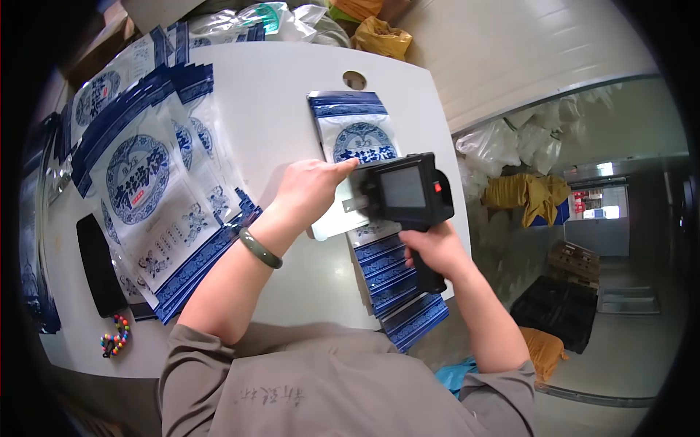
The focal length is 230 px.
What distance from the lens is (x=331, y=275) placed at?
1.336ft

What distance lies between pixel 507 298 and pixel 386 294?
207.4 cm

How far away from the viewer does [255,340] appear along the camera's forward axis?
0.986 ft

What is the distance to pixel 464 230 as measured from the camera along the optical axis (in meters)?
0.499

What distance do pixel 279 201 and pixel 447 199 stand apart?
216mm

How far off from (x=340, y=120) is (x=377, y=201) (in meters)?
0.155

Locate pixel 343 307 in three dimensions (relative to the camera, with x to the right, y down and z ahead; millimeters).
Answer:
(-23, 140, 395)

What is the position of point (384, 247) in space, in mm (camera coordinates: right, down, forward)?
(50, 28, 389)

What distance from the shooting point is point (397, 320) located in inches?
15.86

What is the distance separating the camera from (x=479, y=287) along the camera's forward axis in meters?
0.261

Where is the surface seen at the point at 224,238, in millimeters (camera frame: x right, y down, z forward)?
(-172, 9, 258)

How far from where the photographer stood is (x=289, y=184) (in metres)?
0.280

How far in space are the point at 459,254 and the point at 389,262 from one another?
0.448 feet

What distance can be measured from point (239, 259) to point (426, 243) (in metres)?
0.237

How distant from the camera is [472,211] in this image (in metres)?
1.480

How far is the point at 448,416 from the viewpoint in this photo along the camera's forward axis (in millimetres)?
157

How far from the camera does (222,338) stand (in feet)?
0.696

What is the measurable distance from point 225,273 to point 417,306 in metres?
0.357
